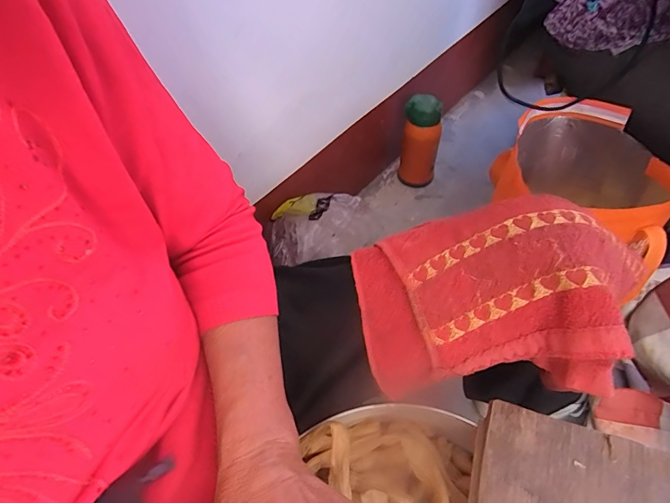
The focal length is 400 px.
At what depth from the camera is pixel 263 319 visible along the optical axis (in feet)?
1.018

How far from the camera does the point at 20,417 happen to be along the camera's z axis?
178 millimetres

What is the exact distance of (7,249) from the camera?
165 mm

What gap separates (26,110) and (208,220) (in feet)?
0.486

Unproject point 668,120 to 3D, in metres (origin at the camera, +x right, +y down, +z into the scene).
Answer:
(0.455, -0.178, 0.550)

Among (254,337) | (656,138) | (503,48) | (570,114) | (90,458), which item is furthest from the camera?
(503,48)

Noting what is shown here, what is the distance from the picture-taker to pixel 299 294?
38.3 centimetres

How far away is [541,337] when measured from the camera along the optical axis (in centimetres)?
29.9

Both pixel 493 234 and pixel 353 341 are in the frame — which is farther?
pixel 353 341

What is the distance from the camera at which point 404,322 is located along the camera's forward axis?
32.6 centimetres

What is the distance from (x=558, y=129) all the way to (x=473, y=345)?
493 millimetres

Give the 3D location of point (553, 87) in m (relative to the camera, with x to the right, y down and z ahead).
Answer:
(0.397, -0.298, 0.734)

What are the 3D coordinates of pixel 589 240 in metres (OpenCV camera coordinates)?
(0.178, -0.008, 0.282)

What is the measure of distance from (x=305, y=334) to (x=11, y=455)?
8.64 inches

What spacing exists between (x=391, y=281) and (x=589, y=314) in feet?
0.464

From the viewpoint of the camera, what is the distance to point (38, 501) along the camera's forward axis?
0.188m

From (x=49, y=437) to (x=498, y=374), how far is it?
0.437 meters

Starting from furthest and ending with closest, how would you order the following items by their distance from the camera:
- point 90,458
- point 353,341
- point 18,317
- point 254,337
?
point 353,341 > point 254,337 > point 90,458 > point 18,317

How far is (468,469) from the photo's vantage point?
39.3 cm

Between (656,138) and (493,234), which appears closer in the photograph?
(493,234)

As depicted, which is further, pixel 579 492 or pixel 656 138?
pixel 656 138

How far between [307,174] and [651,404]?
0.592 m

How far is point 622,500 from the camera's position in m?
0.304
